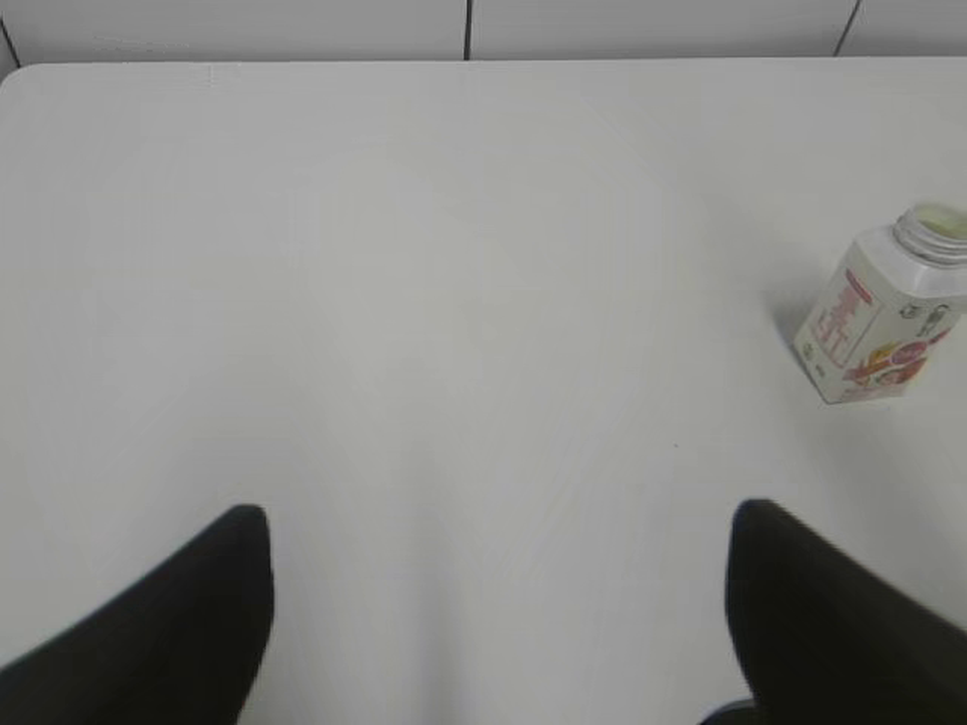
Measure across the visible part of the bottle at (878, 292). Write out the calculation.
True size ≈ 6.8 cm
Edges: (840, 261), (939, 342)
Size in the image = √((939 - 840)² + (342 - 261)²) = 128 px
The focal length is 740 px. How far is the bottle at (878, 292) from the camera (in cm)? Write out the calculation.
Distance = focal length × true size / size in the image = 740 × 6.8 / 128 = 39.3 cm
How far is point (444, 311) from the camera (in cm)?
48.2
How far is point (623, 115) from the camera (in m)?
0.656
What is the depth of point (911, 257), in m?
0.384
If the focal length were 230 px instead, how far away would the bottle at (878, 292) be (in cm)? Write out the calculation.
Distance = focal length × true size / size in the image = 230 × 6.8 / 128 = 12.2 cm
